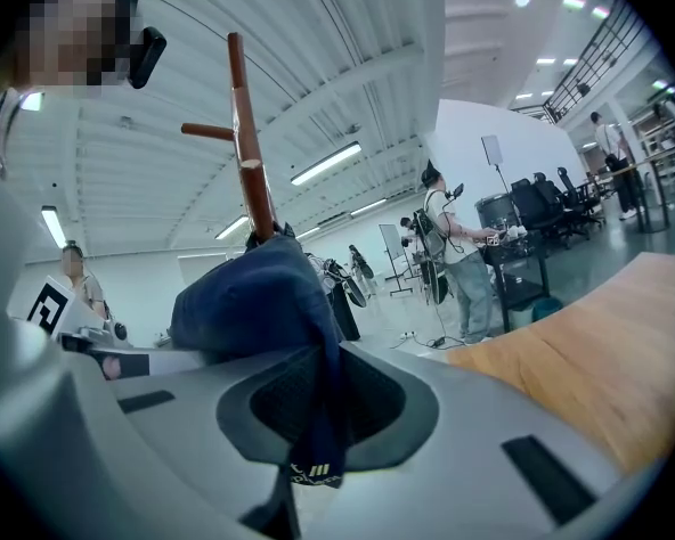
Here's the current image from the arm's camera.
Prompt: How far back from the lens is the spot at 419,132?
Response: The spot at 419,132 sits about 239.7 centimeters away.

